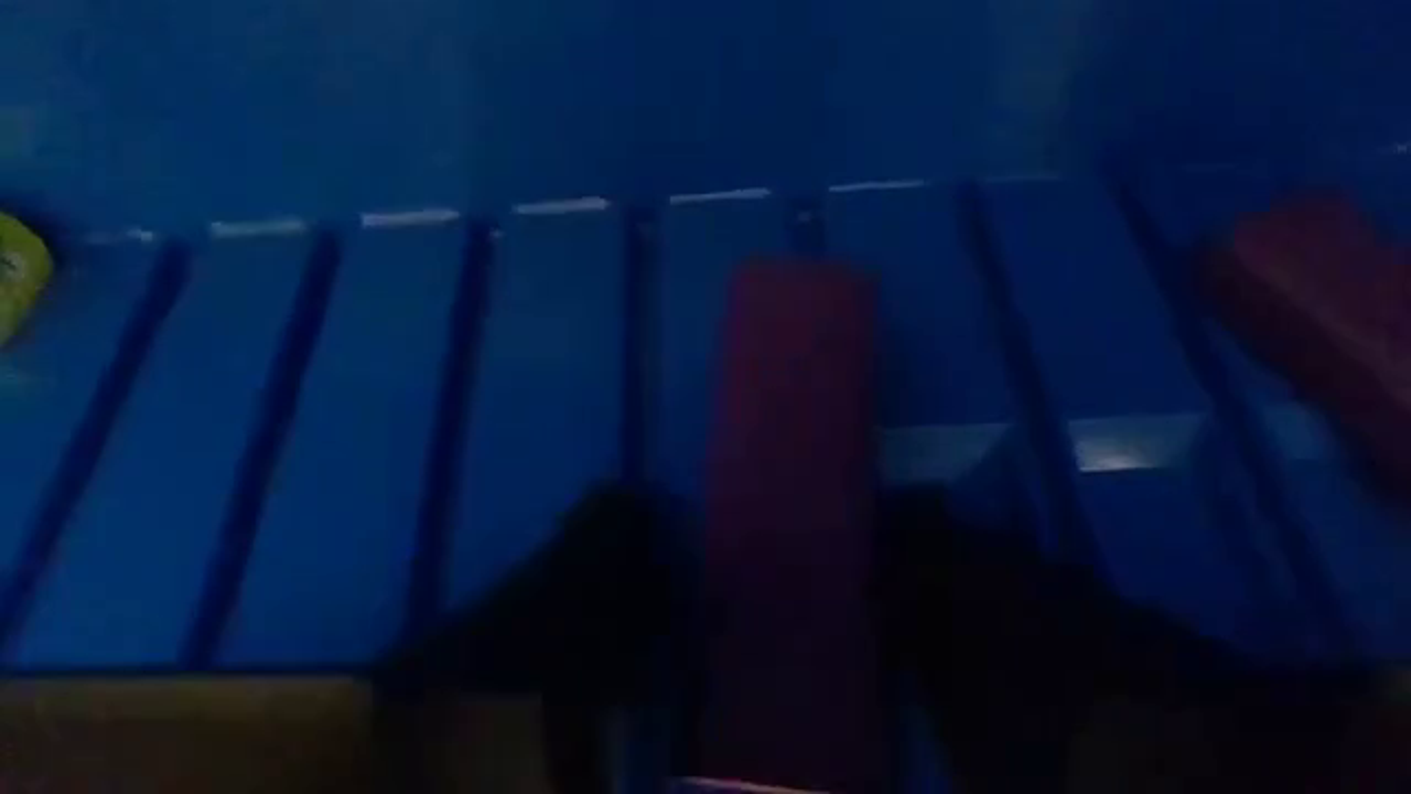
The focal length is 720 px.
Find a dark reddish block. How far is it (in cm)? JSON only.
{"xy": [790, 728], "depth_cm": 8.0}
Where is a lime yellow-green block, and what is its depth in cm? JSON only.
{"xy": [27, 263], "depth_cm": 13.0}
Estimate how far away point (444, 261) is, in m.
0.13
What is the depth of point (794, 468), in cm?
9.6
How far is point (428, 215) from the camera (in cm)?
13.7
